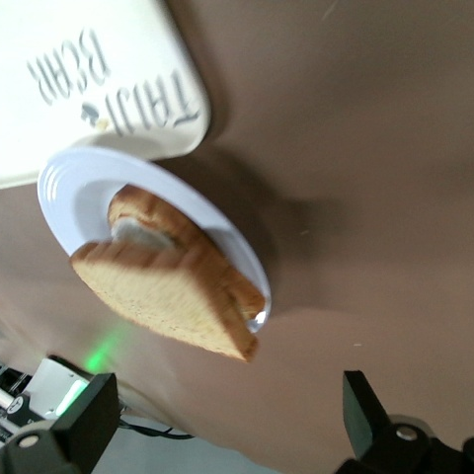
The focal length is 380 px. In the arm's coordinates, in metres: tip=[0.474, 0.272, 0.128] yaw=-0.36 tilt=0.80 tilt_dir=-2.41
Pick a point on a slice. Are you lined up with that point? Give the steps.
Slice: at (161, 291)
Where the gripper would land if lowered vertically: (324, 198)
Error right in the picture ~ -0.084 m
Error up in the picture ~ -0.052 m
Picture right, in the arm's axes = (cos(yaw), sin(yaw)) = (cos(-0.36), sin(-0.36)) = (0.936, -0.352)
Picture up, in the arm's axes = (-sin(yaw), cos(yaw)) = (0.352, 0.936)
Move = error right * picture right + error up * picture up = -0.084 * (0.936, -0.352) + (-0.052) * (0.352, 0.936) = (-0.097, -0.019) m
New position = tip + move = (0.474, 0.272) + (-0.097, -0.019) = (0.377, 0.253) m
Length of the move = sqrt((-0.097)**2 + (-0.019)**2) = 0.099 m
Lined up (within 0.02 m)? 0.099 >= 0.02, so no
